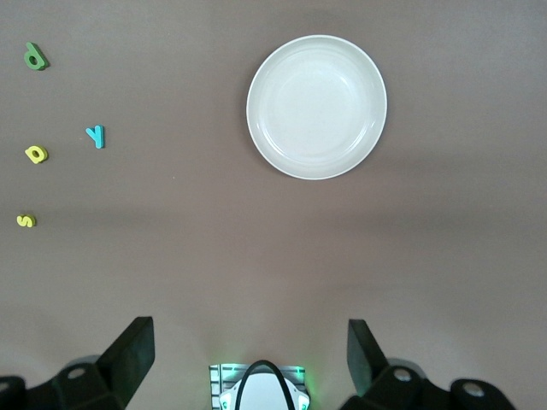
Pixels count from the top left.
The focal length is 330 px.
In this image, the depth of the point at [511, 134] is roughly 497 mm.
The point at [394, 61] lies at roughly 463 mm from the camera.
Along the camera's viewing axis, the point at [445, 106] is 483 mm out.
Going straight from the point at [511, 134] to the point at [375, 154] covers 206 mm.
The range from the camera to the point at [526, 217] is 545 mm.
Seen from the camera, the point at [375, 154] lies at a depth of 510 mm.
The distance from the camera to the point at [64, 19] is 447 mm.
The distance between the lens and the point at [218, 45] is 458 mm.
